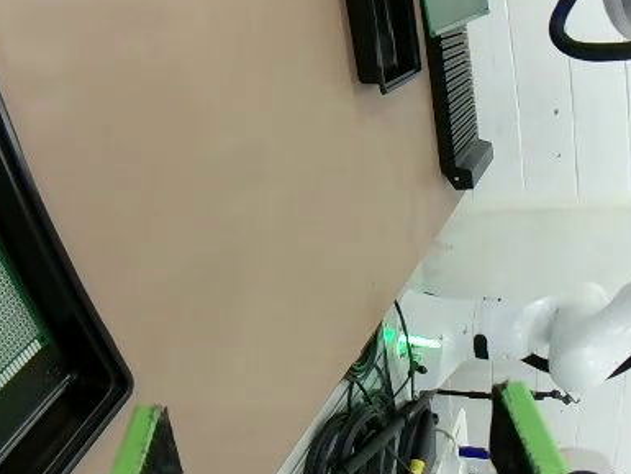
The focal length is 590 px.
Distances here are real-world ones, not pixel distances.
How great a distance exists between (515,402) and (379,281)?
50.3 cm

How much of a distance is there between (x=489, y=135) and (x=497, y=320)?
1.159 meters

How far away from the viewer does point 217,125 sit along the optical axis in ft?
1.248

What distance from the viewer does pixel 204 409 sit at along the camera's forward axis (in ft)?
1.207

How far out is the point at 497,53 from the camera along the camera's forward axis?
189.3 cm

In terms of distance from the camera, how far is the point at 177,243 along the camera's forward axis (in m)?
0.346

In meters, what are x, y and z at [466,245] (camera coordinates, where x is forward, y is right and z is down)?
(2.122, 0.550, 0.031)

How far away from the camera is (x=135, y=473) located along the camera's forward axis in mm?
112

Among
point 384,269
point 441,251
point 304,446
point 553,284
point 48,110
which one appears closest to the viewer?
point 48,110

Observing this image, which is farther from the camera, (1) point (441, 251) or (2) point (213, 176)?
(1) point (441, 251)

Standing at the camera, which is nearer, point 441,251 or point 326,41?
point 326,41

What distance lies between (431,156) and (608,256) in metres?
1.380

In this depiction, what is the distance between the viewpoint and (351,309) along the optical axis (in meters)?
0.568

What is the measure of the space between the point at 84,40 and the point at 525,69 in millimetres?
1856

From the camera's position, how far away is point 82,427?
25.2 cm

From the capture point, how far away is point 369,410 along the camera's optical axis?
909 mm

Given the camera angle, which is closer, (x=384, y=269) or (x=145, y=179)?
(x=145, y=179)

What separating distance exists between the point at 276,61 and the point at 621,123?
1724 mm

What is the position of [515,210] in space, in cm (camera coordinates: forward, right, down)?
(199.4, 69.9, -9.1)

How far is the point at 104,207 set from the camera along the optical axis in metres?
0.294

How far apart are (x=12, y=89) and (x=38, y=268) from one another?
0.267 feet

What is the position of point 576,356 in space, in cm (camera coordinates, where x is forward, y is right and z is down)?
(90.1, 42.8, 20.0)

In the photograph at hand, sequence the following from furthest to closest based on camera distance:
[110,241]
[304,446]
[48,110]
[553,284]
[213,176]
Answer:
[553,284]
[304,446]
[213,176]
[110,241]
[48,110]
